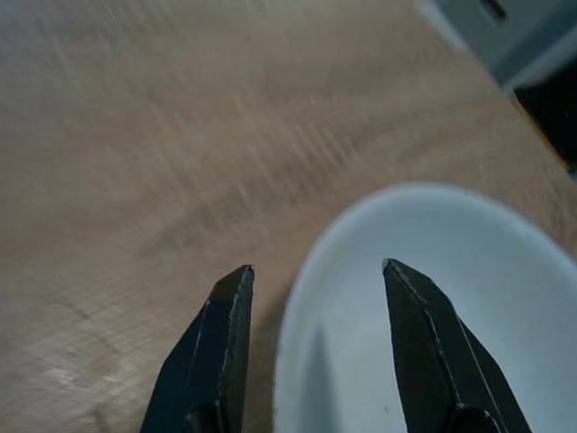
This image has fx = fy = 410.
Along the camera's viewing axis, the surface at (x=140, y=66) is 169 millimeters out.
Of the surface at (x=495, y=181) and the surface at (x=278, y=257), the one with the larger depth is the surface at (x=495, y=181).
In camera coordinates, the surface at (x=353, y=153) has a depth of 199 millimeters.
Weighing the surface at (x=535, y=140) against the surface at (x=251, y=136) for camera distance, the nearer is the surface at (x=251, y=136).
